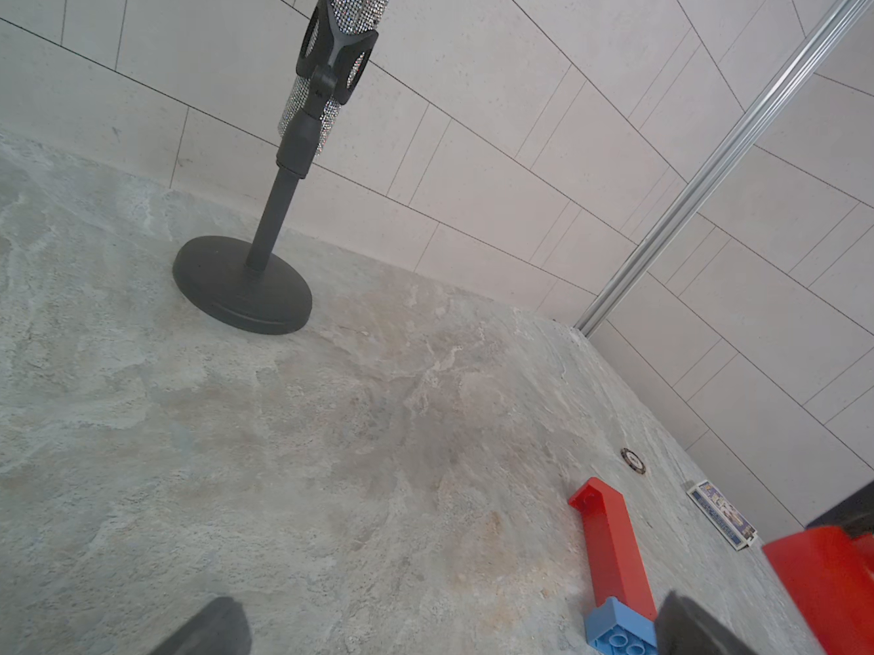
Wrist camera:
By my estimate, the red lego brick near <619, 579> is 328mm from the camera.
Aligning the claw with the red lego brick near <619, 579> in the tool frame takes 122mm to the right and 197mm down.
